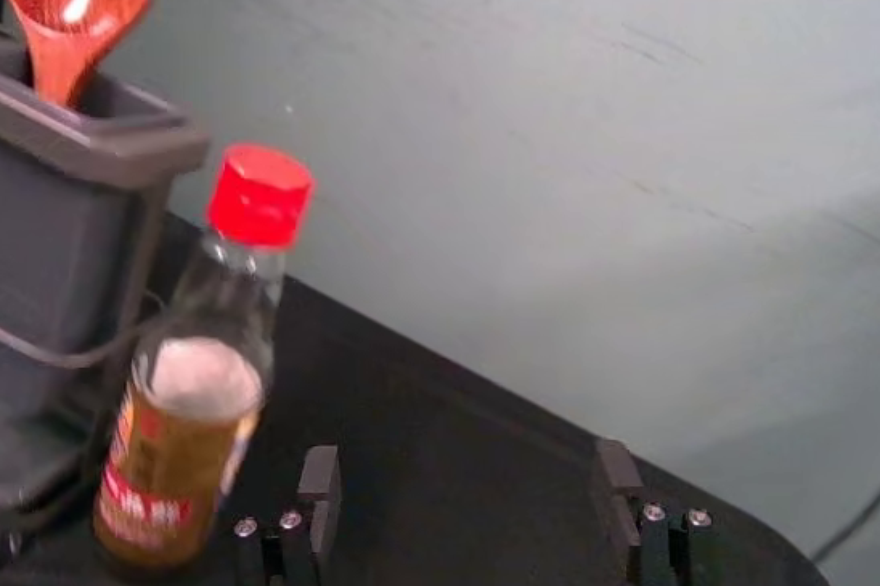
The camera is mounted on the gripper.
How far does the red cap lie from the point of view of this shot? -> 19.1 cm
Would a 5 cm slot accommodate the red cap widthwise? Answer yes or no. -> yes
